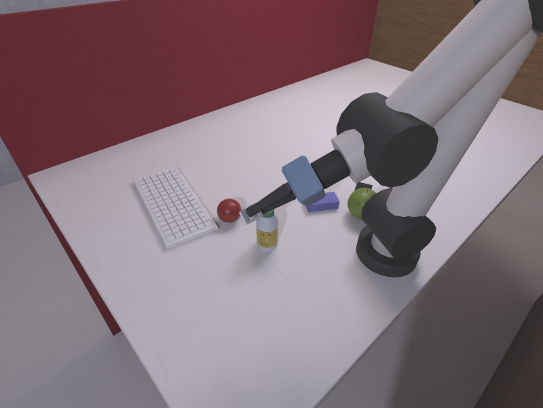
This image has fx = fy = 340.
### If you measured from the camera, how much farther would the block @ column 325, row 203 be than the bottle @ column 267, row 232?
roughly 142 mm

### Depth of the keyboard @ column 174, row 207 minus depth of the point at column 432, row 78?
roughly 405 mm

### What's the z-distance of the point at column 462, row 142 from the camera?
roughly 571 mm

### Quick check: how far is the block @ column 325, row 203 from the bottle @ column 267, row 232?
roughly 216 mm

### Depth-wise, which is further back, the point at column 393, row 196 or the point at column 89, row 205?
the point at column 89, row 205

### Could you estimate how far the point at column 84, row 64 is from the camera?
roughly 963 mm

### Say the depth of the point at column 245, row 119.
roughly 1300 mm

